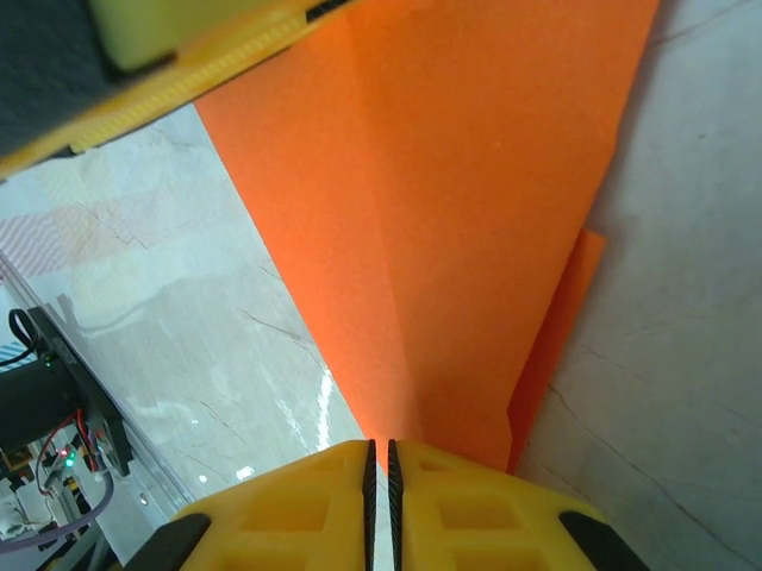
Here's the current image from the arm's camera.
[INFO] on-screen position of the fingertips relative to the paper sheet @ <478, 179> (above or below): Below
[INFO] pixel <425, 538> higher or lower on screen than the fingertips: Lower
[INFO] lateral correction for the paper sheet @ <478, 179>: Right
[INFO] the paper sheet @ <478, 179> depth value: 0.066 m
